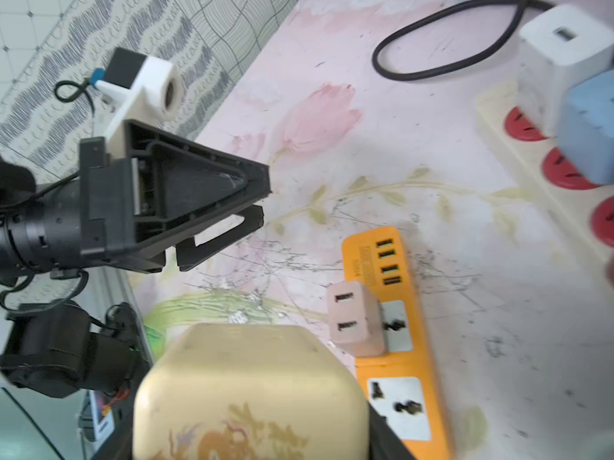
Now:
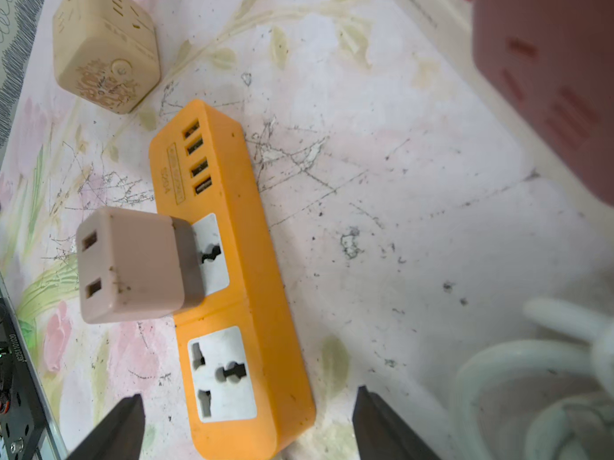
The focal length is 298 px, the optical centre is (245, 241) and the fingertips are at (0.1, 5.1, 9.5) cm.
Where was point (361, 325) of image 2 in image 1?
[499, 403]
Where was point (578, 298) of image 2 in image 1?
out of view
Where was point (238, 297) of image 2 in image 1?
[419, 359]
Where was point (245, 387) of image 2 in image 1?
[421, 419]
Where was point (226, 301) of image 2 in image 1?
[408, 359]
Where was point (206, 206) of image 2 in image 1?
[395, 294]
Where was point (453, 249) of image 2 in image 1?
[574, 370]
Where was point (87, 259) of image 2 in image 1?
[339, 307]
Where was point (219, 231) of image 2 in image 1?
[406, 313]
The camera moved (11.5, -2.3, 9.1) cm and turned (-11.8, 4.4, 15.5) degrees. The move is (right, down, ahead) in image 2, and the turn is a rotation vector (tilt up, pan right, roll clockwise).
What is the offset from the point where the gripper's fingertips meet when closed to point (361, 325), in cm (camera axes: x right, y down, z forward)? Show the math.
In image 1: (499, 403)
Lens distortion: small
Without the rotation = (499, 403) rotated by (11.8, -4.4, -15.5) degrees = (470, 264)
Disparity in x = 470 - 361 = 109 px
Pixels from centre = 470 - 245 = 225 px
Depth = (focal length · move right - pixels from centre · move ahead) / disparity = (298 · 11.5 - 225 · 9.1) / 109 = (3427 - 2047.5) / 109 = 1379.5 / 109 = 12.7 cm
Right of the camera ≈ 5.0 cm
Down from the camera ≈ 3.3 cm
Offset = (right, down, depth) - fingertips = (5.0, 3.3, 12.7) - (0.1, 5.1, 9.5) = (4.9, -1.8, 3.2) cm
If I closed now, would that point be between the fingertips? no
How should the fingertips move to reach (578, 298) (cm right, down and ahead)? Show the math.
In image 1: out of view, so can't triangulate
Depth ≈ 9.0 cm
Right of the camera = (x - centre x) · depth / focal length = (578 - 245) · 9.0 / 298 = 10.1 cm
Down from the camera = (y - centre y) · depth / focal length = (298 - 241) · 9.0 / 298 = 1.7 cm
Offset = (right, down, depth) - fingertips = (10.1, 1.7, 9.0) - (0.1, 5.1, 9.5) = (10.0, -3.4, -0.5) cm
If I closed now, would that point be between the fingertips? no
